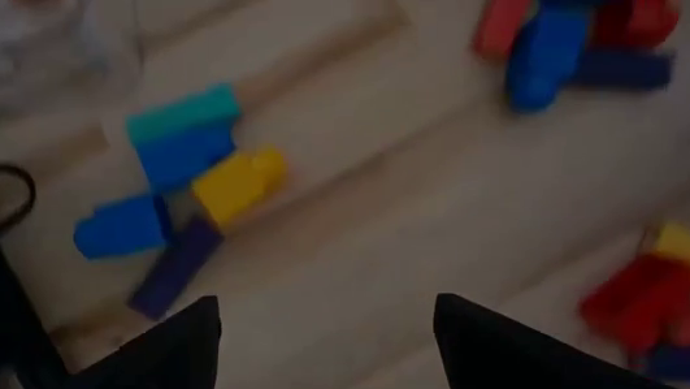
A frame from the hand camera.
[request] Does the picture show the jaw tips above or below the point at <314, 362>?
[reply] above
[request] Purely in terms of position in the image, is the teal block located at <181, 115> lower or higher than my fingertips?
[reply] higher
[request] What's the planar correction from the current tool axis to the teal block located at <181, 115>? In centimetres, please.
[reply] left by 8.3 and up by 3.8
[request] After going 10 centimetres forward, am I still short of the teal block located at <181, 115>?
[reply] yes
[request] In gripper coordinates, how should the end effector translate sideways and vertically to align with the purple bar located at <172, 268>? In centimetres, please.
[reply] left by 9.3 and down by 6.1
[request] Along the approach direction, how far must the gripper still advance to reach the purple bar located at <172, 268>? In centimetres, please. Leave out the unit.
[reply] 16.4
